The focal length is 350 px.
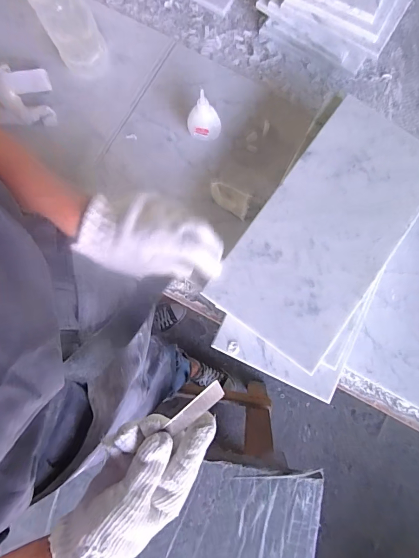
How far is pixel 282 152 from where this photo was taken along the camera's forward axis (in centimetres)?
48.2

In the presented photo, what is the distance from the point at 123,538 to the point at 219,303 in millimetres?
217

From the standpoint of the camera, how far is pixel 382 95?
506mm

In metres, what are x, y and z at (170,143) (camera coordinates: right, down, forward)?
(-0.055, -0.197, 0.492)

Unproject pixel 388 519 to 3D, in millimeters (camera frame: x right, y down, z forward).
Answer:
(625, 833, 1233)

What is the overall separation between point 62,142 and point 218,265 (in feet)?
1.01

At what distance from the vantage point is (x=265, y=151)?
0.48 meters

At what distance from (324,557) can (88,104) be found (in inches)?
61.45

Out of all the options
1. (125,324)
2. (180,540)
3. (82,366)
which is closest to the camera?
(82,366)

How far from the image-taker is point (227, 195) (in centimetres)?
47.7

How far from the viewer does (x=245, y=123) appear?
1.601 ft

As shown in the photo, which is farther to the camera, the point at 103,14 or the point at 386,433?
the point at 386,433

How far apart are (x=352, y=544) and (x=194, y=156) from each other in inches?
56.59

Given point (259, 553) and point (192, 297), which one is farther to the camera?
point (259, 553)

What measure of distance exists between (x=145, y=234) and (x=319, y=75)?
398 millimetres

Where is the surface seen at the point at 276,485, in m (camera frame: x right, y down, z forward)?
(0.114, 0.348, 0.603)

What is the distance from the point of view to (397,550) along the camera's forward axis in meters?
1.23

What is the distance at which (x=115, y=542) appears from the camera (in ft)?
0.90

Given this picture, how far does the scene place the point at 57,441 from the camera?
31.6cm

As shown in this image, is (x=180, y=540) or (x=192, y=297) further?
(x=180, y=540)

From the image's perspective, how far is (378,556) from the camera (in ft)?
4.09

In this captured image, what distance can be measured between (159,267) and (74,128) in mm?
277

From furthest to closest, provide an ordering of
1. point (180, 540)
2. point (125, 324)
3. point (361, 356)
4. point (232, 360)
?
point (232, 360) > point (180, 540) > point (361, 356) > point (125, 324)
